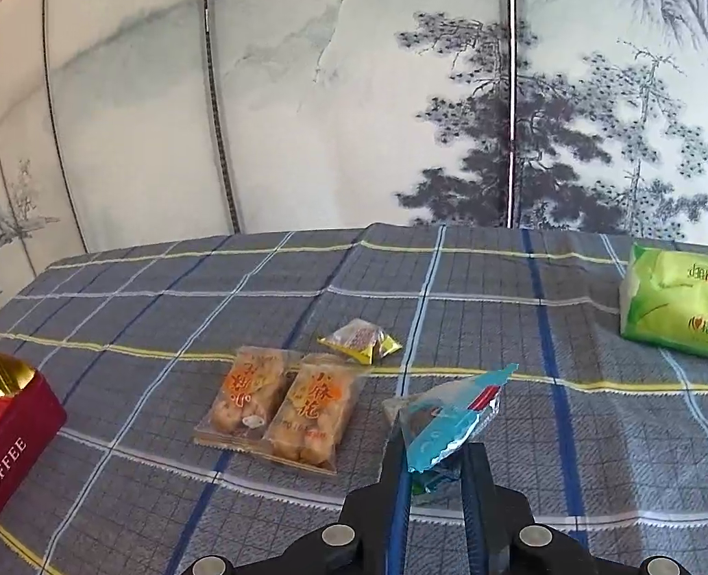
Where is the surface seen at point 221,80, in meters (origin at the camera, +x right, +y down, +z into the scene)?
(-0.248, -0.368, 0.660)

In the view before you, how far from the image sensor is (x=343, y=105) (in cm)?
63.0

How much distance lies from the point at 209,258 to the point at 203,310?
15.2cm

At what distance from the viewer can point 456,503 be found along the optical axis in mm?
194

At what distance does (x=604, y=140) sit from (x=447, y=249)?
0.341 m

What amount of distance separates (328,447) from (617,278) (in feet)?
1.097

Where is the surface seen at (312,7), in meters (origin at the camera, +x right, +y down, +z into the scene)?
(-0.087, -0.444, 0.562)

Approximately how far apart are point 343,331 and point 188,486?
0.154 m

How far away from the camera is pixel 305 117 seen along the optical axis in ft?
2.154

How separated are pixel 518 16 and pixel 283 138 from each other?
41.9 centimetres

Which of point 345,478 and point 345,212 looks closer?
point 345,478

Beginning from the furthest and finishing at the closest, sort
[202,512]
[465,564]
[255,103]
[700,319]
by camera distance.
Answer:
[255,103]
[700,319]
[202,512]
[465,564]

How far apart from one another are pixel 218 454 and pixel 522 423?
19.5 cm

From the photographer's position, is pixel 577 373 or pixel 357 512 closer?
pixel 357 512

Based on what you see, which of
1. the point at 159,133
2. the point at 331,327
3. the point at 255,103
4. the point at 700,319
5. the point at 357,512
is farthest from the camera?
the point at 159,133

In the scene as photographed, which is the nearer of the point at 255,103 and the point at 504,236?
the point at 504,236

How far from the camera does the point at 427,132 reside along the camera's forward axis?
24.18 inches

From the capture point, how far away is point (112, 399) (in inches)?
12.43

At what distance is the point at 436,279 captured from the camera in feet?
1.348

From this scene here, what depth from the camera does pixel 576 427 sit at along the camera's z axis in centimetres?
21.7

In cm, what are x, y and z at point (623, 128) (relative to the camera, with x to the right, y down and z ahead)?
(39.9, -26.6, 52.6)

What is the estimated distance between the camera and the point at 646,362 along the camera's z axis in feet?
0.835

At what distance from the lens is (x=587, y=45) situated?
47.8 centimetres
